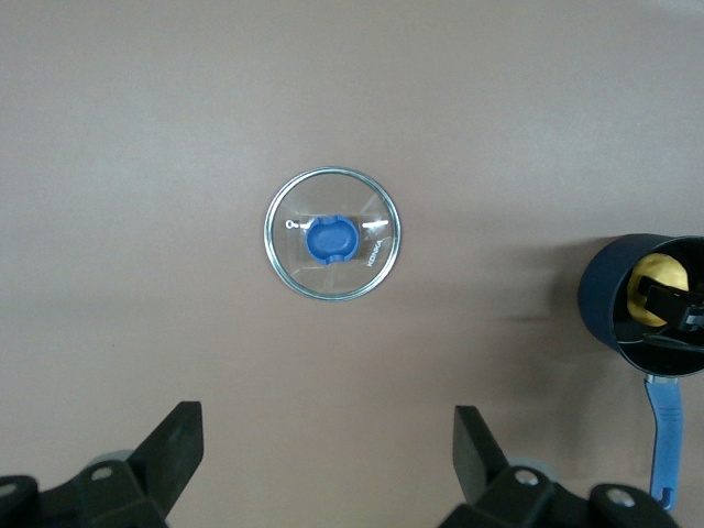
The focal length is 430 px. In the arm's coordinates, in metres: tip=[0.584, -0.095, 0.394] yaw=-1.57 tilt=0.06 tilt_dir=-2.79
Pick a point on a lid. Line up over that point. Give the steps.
Lid: pixel (333, 233)
Where the gripper would land: (341, 272)
Offset right in the picture: about -0.008 m
Offset up in the picture: about 0.055 m
Picture right, in the arm's axes = (cos(yaw), sin(yaw)) = (cos(-1.57), sin(-1.57)) = (0.001, -1.000)
Picture up, in the arm's axes = (-sin(yaw), cos(yaw)) = (1.000, 0.001)
Move = offset right * picture right + offset up * picture up = -0.008 * (0.001, -1.000) + 0.055 * (1.000, 0.001) = (0.055, 0.008) m
Target = tip + move = (0.584, -0.095) + (0.055, 0.008) = (0.639, -0.087) m
Length of the move = sqrt(0.055^2 + 0.008^2) = 0.056 m
Lined up before the move (within 0.02 m)? 0.056 >= 0.02, so no
